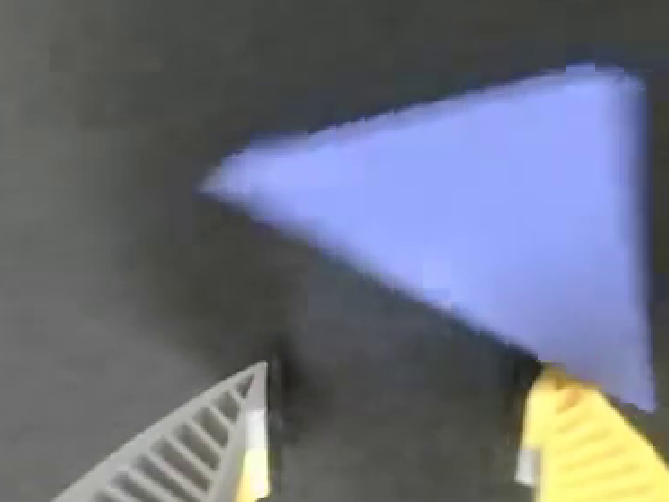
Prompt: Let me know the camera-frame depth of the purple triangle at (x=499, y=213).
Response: 10.0 cm.

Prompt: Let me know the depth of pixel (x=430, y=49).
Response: 9.1 cm.

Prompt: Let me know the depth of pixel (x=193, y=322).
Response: 10.4 cm.

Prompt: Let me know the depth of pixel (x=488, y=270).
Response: 10.3 cm.

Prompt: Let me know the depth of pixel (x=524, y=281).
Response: 10.3 cm.

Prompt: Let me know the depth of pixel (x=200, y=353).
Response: 10.6 cm.

